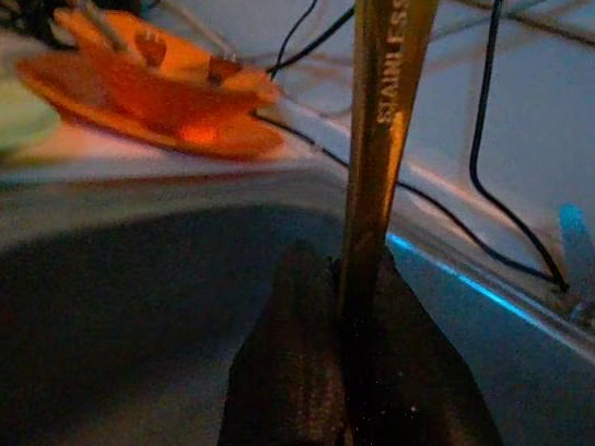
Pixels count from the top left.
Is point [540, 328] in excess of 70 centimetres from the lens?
no

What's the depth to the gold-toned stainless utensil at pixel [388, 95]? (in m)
0.056 metres

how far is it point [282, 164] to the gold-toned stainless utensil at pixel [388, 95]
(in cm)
36.9 centimetres

